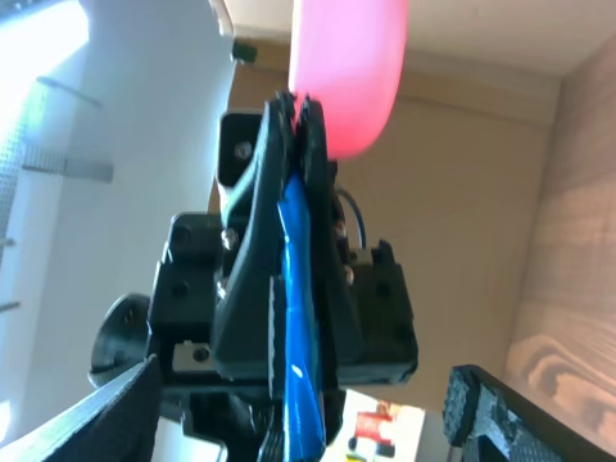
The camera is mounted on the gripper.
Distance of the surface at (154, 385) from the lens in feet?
0.3
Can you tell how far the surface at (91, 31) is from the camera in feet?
8.3
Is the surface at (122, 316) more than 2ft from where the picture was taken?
nope
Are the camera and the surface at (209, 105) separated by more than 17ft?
nope
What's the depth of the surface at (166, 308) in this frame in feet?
0.5
